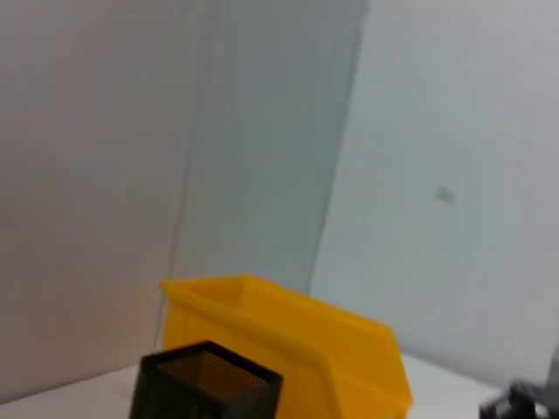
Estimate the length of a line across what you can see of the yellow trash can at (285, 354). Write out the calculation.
Real size: about 24.5 cm
Edge pixels: (167, 309), (410, 402)
Size in pixels = sqrt((410 - 167)^2 + (402 - 309)^2) = 260 px
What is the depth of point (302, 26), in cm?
76.4
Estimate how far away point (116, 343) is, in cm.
57.2
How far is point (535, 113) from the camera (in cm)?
82.2
